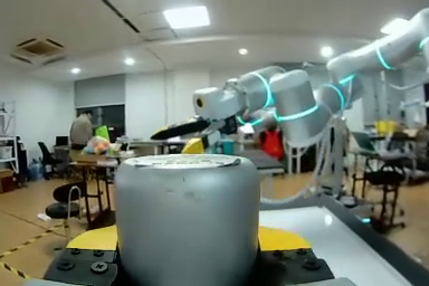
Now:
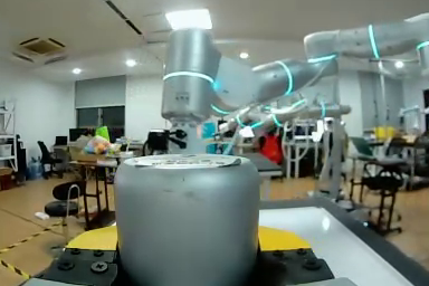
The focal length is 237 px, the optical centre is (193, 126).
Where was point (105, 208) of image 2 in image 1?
[107, 208]
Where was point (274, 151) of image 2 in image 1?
[275, 147]
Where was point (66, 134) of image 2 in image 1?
[66, 134]
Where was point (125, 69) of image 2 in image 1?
[124, 68]
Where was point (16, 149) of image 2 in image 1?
[16, 150]
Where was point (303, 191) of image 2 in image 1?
[305, 187]
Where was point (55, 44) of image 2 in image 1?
[53, 44]
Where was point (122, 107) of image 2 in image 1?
[121, 106]
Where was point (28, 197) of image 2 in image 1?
[30, 198]
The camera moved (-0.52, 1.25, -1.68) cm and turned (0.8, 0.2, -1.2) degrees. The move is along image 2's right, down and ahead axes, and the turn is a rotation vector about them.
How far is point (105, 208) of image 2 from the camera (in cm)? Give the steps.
In image 1: (107, 208)
Lens distortion: too large to triangulate
Depth by eye ≈ 263.5 cm
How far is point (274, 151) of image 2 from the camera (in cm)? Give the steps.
In image 1: (275, 147)
Lens distortion: small
With the camera's turn undone = (275, 147) rotated by (-0.8, -0.2, 1.2) degrees = (274, 152)
Shift in y = 152 - 151 = 1 px, too small to triangulate
Depth by eye ≈ 376.2 cm
